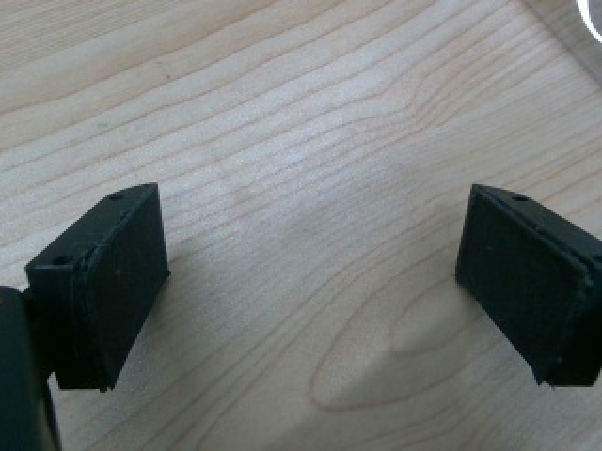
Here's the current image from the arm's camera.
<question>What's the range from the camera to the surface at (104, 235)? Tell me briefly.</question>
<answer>It's about 6.8 cm away.</answer>
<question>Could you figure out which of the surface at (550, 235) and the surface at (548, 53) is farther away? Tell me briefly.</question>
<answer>The surface at (548, 53), I'd say.</answer>
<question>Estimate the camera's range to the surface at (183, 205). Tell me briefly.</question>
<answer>About 11.0 cm.</answer>
